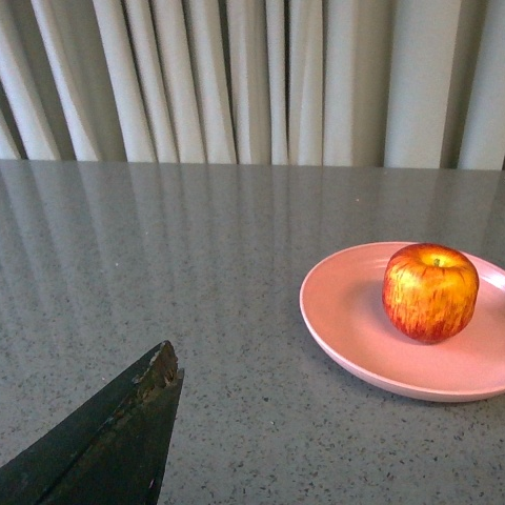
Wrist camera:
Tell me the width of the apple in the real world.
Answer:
0.065 m
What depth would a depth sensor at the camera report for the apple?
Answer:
0.289 m
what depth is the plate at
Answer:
0.360 m
